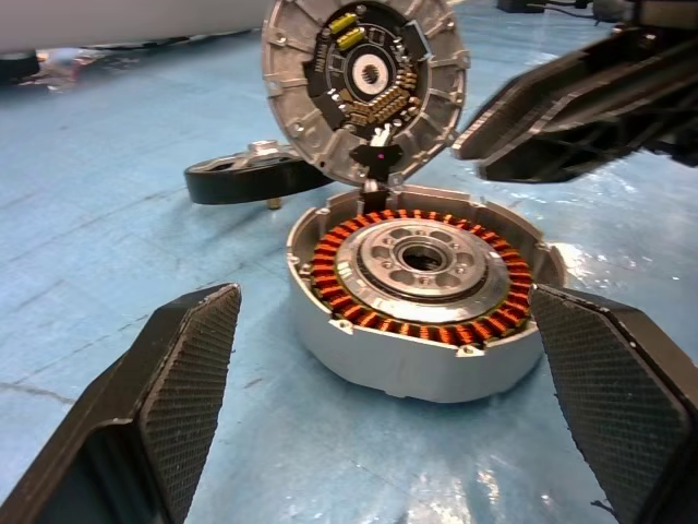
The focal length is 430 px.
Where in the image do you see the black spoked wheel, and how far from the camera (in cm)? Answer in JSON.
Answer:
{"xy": [242, 178], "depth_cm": 18.5}

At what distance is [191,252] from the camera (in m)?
0.197

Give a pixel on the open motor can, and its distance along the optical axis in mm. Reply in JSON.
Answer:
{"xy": [420, 300], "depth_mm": 134}

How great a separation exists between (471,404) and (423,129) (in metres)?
0.114

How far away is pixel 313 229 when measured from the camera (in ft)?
0.539

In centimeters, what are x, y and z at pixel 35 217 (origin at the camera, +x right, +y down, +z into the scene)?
(-16.6, -2.6, 22.2)

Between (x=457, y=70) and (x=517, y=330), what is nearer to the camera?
(x=517, y=330)

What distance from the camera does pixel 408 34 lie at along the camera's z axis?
0.175 m

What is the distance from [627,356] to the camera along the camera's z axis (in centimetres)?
6.8

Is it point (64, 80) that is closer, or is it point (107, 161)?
point (107, 161)

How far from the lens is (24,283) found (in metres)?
0.180

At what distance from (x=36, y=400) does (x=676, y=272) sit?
0.257m

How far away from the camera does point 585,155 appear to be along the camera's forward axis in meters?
0.116

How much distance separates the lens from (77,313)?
0.165 metres

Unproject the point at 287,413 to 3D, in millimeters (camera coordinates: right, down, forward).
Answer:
(-19, 45, 131)

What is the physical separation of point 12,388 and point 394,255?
0.133 m

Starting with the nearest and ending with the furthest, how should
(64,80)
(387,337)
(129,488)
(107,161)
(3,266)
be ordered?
(129,488)
(387,337)
(3,266)
(107,161)
(64,80)

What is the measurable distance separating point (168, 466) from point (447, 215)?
142 millimetres

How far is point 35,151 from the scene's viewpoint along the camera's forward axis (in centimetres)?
29.4
